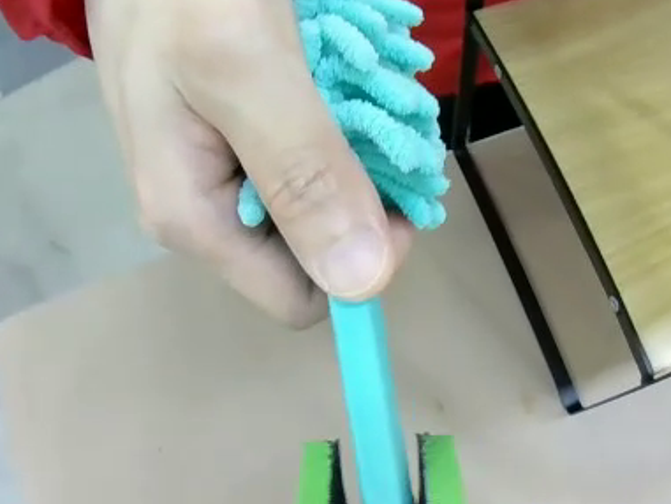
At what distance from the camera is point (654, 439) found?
0.38 meters

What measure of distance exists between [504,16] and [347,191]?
0.731 feet

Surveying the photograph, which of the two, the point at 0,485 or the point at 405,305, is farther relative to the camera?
the point at 0,485

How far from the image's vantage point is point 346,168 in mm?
135

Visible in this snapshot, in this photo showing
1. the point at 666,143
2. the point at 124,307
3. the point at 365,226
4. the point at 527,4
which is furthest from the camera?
the point at 124,307

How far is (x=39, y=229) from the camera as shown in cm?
158.8

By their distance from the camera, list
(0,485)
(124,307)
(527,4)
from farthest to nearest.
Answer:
(0,485)
(124,307)
(527,4)

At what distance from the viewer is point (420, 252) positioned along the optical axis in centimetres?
44.2

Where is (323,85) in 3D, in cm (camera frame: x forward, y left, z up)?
(17.3, 0.3, 4.6)

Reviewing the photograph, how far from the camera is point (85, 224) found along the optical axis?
5.164 feet

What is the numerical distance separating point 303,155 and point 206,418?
33.0 cm

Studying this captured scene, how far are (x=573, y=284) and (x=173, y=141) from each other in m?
0.34

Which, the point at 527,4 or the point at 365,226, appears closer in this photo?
the point at 365,226

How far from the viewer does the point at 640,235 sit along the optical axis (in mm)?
262

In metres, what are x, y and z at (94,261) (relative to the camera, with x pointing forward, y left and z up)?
(1.535, 0.607, -0.019)

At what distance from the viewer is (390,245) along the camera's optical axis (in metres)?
0.14

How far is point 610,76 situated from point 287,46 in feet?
0.70

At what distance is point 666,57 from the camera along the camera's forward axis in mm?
290

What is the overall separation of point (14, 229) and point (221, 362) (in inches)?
55.72

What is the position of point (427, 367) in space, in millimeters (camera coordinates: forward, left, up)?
(416, -61, -76)

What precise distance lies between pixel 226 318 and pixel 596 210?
0.27m

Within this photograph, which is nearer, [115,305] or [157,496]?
[157,496]

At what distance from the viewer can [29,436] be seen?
43.7cm
